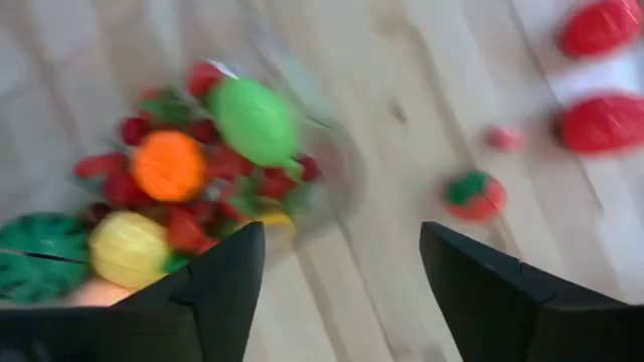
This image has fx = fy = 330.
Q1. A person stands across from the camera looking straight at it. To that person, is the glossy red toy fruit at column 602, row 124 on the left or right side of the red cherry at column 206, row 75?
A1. Left.

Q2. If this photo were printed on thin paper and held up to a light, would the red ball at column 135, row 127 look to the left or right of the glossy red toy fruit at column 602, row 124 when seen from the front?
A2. Left.

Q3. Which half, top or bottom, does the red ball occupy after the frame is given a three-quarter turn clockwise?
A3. Bottom.

